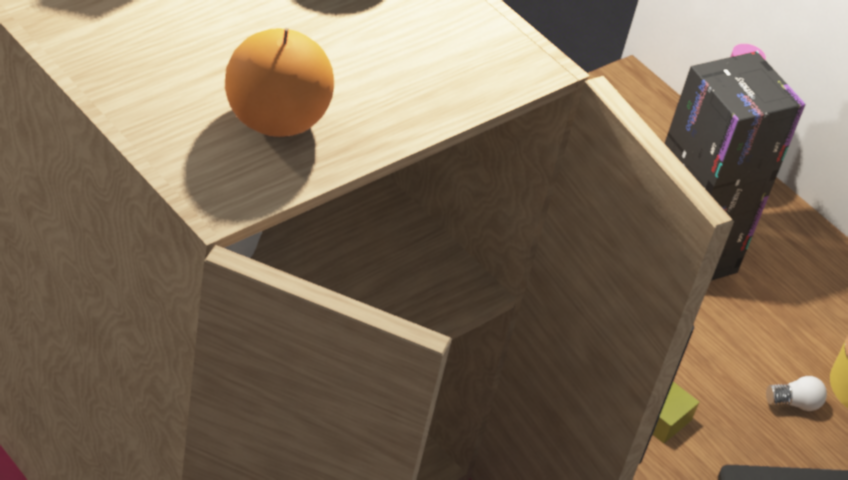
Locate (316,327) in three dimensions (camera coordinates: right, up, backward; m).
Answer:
(-0.057, -0.047, -0.957)

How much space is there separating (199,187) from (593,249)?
0.29 m

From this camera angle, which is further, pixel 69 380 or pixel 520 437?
pixel 520 437

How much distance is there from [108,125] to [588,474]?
0.43 metres

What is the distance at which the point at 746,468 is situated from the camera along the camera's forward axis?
4.719 ft

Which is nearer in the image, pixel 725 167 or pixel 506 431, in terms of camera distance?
pixel 506 431

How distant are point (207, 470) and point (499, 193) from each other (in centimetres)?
28.9

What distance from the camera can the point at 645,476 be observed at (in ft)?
4.70

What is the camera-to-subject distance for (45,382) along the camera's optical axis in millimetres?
1231

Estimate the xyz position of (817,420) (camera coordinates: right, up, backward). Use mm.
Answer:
(329, -151, -1503)

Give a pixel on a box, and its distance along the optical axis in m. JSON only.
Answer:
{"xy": [735, 140], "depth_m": 1.461}

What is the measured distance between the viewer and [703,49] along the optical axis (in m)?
1.73

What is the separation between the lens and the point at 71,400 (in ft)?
3.95

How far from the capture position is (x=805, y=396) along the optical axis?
1.49 m

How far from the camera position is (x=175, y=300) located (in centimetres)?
101.9

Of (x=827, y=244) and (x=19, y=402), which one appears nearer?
(x=19, y=402)

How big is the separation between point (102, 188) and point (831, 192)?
845 mm

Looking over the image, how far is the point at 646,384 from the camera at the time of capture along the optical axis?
3.759 ft
